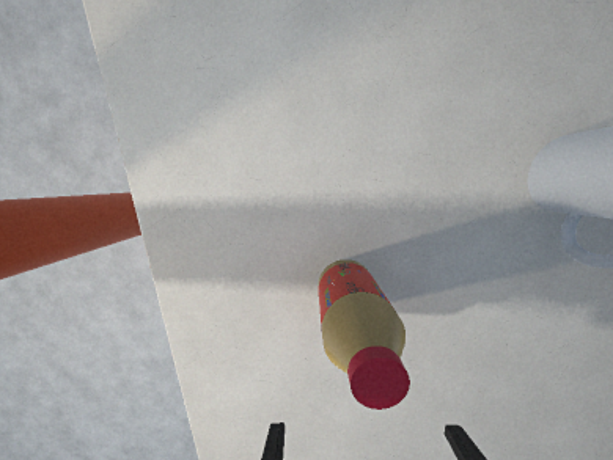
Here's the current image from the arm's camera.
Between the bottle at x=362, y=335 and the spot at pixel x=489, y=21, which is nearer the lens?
the bottle at x=362, y=335

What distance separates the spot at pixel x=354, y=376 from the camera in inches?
6.6 in

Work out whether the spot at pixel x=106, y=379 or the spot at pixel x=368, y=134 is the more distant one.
the spot at pixel x=106, y=379

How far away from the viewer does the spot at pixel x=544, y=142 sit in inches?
12.7 in

